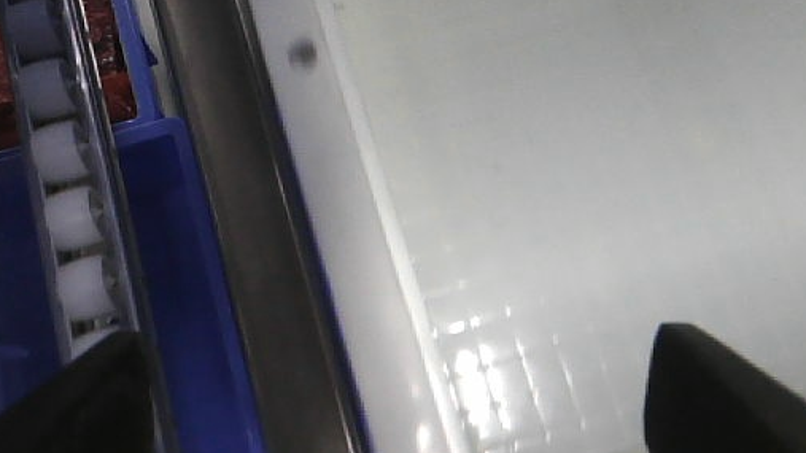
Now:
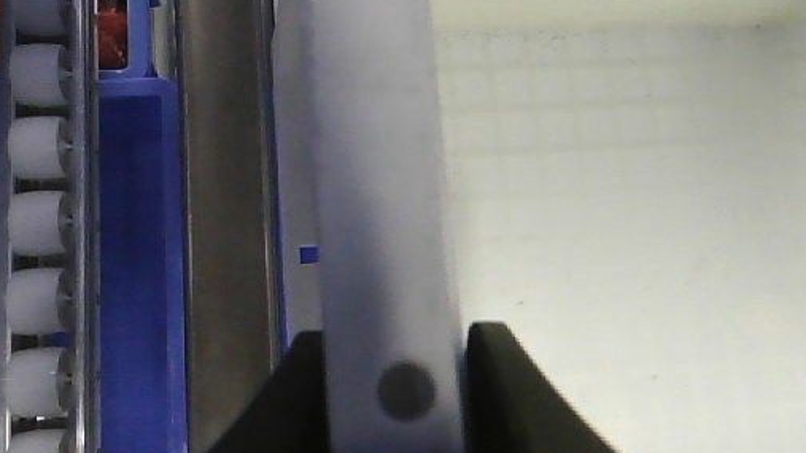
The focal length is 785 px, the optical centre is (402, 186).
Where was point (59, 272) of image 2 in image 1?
[116, 328]
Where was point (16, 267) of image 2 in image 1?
[75, 333]
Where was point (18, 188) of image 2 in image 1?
[62, 260]
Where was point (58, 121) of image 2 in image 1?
[86, 191]
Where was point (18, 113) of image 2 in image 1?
[47, 191]
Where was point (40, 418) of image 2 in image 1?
hidden
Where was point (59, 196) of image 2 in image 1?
[100, 259]
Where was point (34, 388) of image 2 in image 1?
hidden
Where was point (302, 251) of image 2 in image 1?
hidden
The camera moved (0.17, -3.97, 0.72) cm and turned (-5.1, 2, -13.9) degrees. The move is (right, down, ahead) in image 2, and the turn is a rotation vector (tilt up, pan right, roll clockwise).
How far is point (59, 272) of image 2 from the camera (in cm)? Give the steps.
Match in image 1: (116, 328)
Lens distortion: small
With the camera's turn undone = (116, 328) rotated by (5.1, -2, 13.9) degrees = (70, 183)
Disparity in y = 183 - 272 = -89 px
Pixels from centre = 183 - 186 = -3 px
Depth = (focal length · move down - pixels from centre · move ahead) / disparity = (785 · (-3.97) - (-3) · 0.72) / (-89) = (-3116.45 - (-2.16)) / (-89) = -3114.29 / (-89) = 35.0 cm
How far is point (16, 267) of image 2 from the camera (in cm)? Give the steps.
Match in image 1: (75, 333)
Lens distortion: small
With the camera's turn undone = (75, 333) rotated by (5.1, -2, 13.9) degrees = (28, 178)
Disparity in y = 178 - 267 = -89 px
Pixels from centre = 178 - 186 = -8 px
Depth = (focal length · move down - pixels from centre · move ahead) / disparity = (785 · (-3.97) - (-8) · 0.72) / (-89) = (-3116.45 - (-5.76)) / (-89) = -3110.69 / (-89) = 35.0 cm
